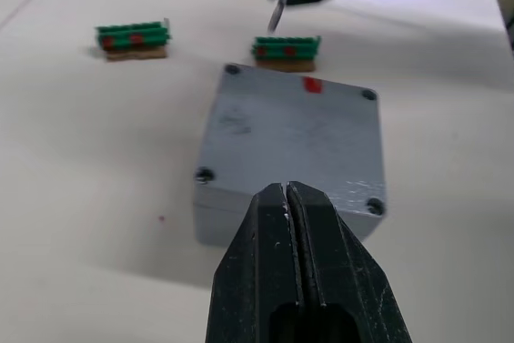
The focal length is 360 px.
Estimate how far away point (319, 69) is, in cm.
24.3
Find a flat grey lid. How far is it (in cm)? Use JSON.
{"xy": [292, 125], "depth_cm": 14.3}
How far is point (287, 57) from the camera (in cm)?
23.5
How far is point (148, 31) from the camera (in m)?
0.224
